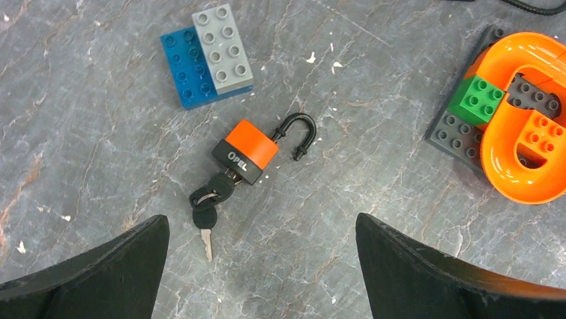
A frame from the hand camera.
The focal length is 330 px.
Reading the photo as a north-up map, which of the key at [203, 217] or the small orange padlock at [245, 151] would you reach first when walking in from its southern edge? Answer in JSON.
Answer: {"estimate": "the key"}
Ranking the objects by how close they appear to the image's bottom edge, closest first, does the small orange padlock at [245, 151] rank above the key at [203, 217]? Answer in JSON.
Answer: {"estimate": "no"}
